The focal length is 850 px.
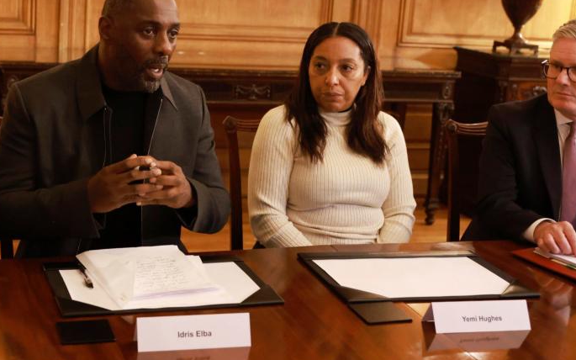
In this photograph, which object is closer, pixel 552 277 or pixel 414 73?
pixel 552 277

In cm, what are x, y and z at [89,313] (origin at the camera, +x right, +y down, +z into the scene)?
(-34, 23, 146)

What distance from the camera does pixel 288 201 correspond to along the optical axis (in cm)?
249

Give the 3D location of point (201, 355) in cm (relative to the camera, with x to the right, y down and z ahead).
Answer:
(-14, 28, 135)

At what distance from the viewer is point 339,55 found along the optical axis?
2.43 m

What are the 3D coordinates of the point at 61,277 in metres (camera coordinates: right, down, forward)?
(-0.44, 0.19, 1.62)

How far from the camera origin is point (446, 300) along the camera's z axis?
1694mm

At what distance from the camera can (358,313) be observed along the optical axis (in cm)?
158

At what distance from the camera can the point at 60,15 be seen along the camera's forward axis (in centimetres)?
436

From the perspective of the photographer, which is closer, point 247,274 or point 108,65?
point 247,274

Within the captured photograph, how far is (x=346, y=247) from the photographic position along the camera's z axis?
2.02 metres

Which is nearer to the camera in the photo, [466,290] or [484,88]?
[466,290]

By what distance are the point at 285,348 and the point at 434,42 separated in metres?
3.96

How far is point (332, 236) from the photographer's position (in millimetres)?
2440

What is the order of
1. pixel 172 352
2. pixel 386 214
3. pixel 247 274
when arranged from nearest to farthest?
1. pixel 172 352
2. pixel 247 274
3. pixel 386 214

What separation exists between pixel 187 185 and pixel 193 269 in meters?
0.29

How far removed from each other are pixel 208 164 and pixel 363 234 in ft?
1.70

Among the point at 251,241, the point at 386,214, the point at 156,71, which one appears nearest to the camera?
the point at 156,71

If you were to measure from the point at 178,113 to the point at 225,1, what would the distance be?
2595 millimetres

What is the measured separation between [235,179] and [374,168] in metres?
0.40

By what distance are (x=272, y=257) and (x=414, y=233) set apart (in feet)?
9.40

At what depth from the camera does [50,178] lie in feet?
6.83

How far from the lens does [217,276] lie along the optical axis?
1.71 meters
